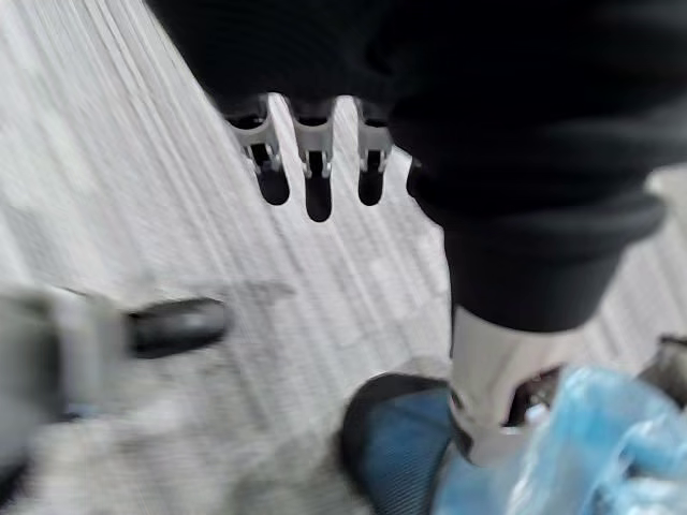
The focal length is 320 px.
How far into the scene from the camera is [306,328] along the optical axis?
48.8cm

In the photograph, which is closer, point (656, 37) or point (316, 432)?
point (656, 37)

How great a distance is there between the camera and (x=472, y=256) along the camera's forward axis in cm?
5.5

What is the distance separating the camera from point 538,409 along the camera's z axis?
6.6cm

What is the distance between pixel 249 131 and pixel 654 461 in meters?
0.285

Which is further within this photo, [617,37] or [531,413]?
[531,413]

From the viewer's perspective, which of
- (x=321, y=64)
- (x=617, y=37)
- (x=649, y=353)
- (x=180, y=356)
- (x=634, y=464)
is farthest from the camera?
(x=649, y=353)

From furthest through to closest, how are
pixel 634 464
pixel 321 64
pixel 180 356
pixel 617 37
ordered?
pixel 180 356 → pixel 634 464 → pixel 321 64 → pixel 617 37

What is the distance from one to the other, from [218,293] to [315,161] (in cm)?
35.0

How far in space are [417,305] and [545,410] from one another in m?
0.509

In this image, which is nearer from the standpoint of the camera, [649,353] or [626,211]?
[626,211]

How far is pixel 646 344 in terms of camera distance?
89.0 cm

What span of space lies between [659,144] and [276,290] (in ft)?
1.539

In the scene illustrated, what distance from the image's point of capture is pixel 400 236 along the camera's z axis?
585 mm

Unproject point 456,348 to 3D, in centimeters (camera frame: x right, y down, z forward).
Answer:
(2.2, 1.7, 6.9)

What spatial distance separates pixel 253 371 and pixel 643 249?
3.866ft

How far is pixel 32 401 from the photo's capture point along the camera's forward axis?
0.642ft

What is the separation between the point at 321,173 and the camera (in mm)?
166

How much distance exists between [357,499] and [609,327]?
75.8 centimetres

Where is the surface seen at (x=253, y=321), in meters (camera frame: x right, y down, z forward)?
(-0.142, 0.078, 0.462)

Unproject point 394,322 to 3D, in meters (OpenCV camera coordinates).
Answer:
(0.071, 0.094, 0.545)

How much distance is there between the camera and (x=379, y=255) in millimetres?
559

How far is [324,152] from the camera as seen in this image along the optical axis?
153mm
